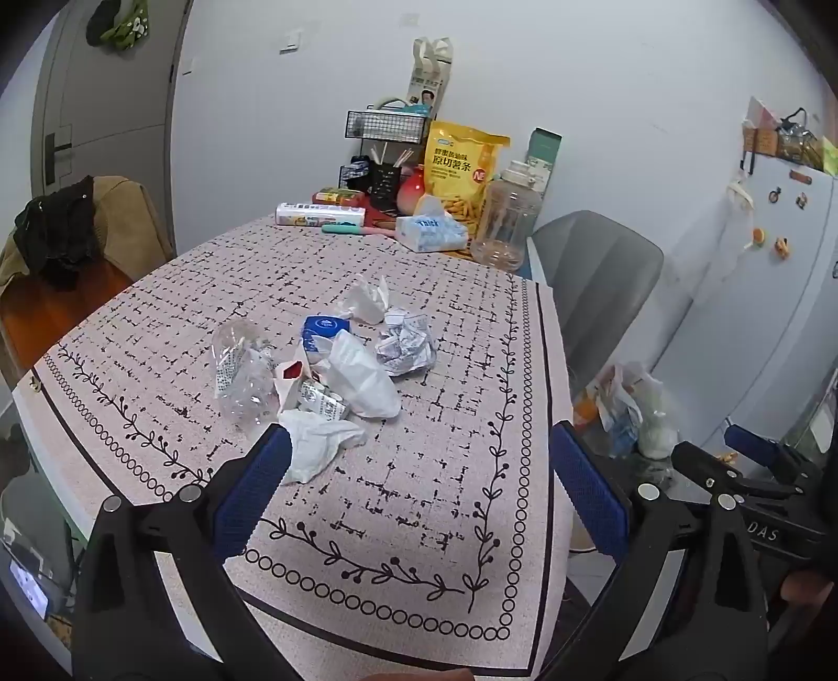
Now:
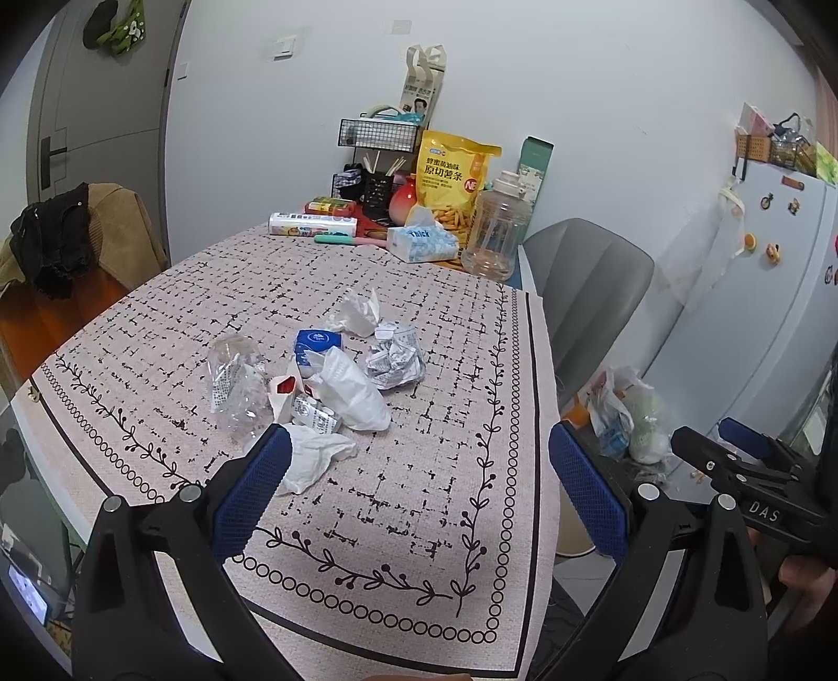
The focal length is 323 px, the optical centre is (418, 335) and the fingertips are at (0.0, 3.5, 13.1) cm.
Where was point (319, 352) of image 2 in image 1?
[327, 337]
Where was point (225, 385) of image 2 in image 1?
[230, 369]
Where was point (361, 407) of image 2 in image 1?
[371, 393]
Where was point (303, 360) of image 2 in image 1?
[311, 346]
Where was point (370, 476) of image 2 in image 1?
[379, 465]
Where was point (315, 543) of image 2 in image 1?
[321, 535]
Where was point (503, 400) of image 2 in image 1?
[515, 388]
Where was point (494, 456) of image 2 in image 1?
[507, 445]
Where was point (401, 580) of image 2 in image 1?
[411, 573]
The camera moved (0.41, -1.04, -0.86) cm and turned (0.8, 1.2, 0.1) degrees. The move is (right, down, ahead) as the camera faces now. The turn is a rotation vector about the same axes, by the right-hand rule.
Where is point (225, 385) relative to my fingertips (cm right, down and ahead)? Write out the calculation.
Match in image 1: (230, 369)
Lens distortion: too large to triangulate
Depth: about 22.6 cm
Right of the camera: about -15.6 cm
Down from the camera: about 4.0 cm
From the fingertips = (right, down, depth) - fingertips = (-15.6, 4.0, 22.6) - (0.0, 3.5, 13.1) = (-15.6, 0.5, 9.5) cm
Between the fingers? no
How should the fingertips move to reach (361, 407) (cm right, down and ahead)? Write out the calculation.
Match in image 1: (371, 393)
Lens distortion: small
With the camera's turn undone = (371, 393) rotated by (-0.8, -1.2, -0.1) degrees = (364, 398)
Disparity in y = 398 - 407 = -9 px, too small to triangulate
Depth: about 27.0 cm
Right of the camera: about -4.9 cm
Down from the camera: about 6.2 cm
From the fingertips = (right, down, depth) - fingertips = (-4.9, 6.2, 27.0) - (0.0, 3.5, 13.1) = (-4.9, 2.7, 13.9) cm
Between the fingers? no
